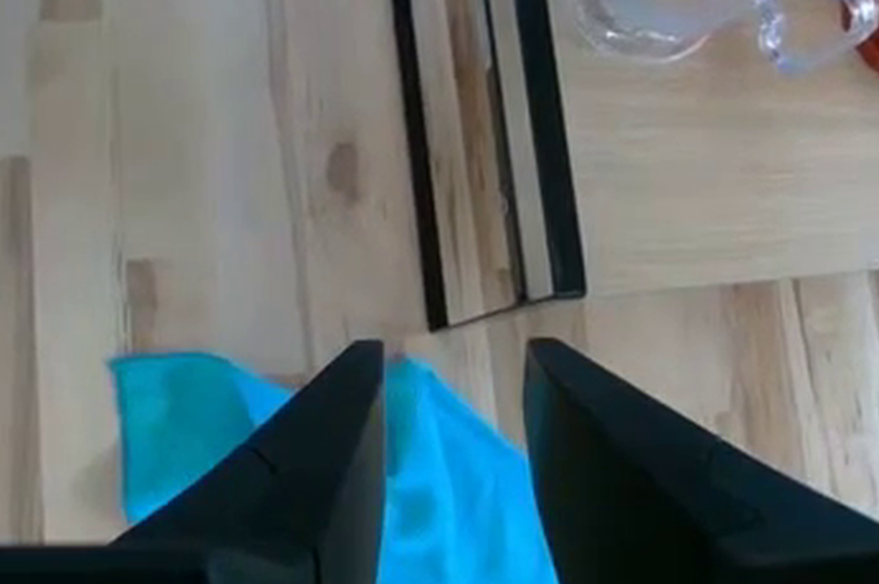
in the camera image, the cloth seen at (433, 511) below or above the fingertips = below
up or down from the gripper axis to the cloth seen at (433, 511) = down
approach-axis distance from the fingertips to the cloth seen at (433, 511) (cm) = 22
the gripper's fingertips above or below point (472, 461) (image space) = above
